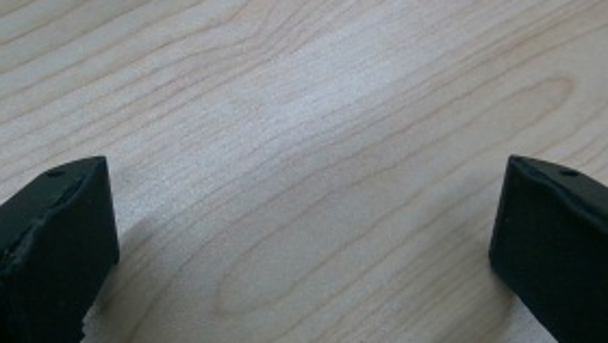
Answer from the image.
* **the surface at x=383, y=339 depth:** 9.3 cm
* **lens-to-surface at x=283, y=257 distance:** 9.9 cm
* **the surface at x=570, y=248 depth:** 7.7 cm
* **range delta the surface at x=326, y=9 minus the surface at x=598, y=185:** 4.9 cm
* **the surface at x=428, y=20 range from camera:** 13.3 cm
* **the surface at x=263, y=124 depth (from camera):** 11.4 cm
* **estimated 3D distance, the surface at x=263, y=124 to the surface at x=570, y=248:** 6.8 cm
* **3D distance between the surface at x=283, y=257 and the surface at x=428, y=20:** 7.8 cm
